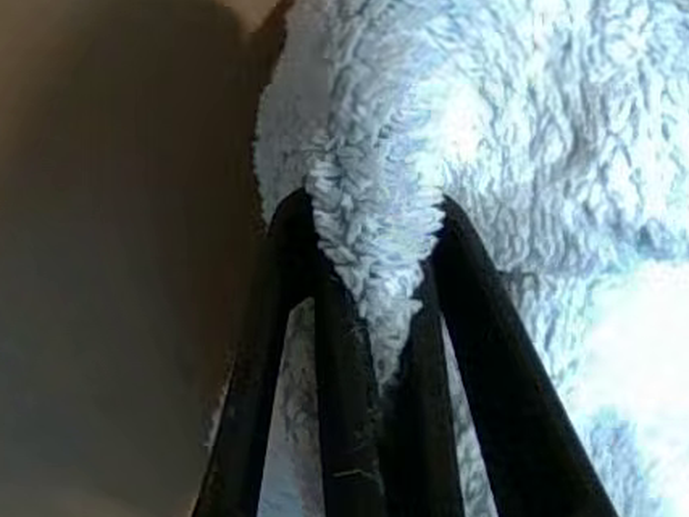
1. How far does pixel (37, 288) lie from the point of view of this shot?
15.9 cm
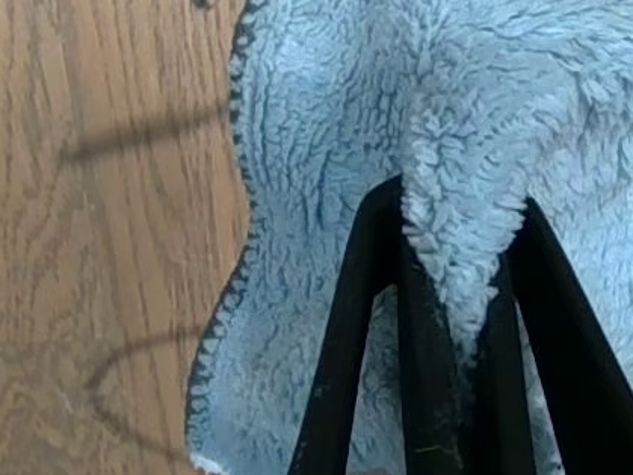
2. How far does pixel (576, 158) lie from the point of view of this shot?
13.1 cm
